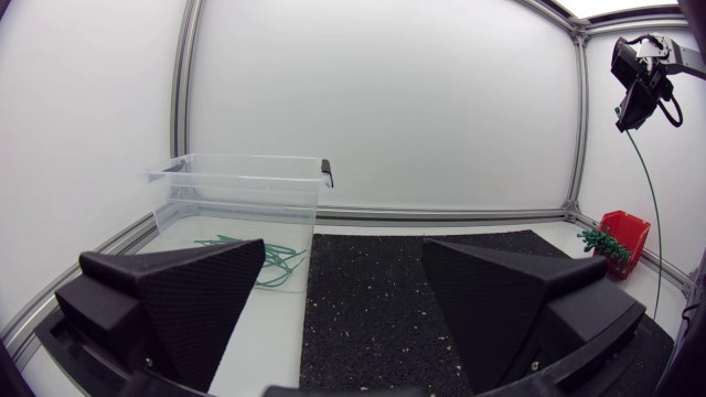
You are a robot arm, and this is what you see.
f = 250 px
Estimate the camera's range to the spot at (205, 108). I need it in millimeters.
approximately 567 mm
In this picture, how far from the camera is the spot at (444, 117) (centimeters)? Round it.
approximately 61 cm
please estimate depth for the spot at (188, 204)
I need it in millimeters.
approximately 287 mm
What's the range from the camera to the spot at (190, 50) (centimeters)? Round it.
approximately 49 cm
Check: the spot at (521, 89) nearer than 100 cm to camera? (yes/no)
yes
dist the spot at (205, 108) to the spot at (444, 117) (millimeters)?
approximately 630 mm
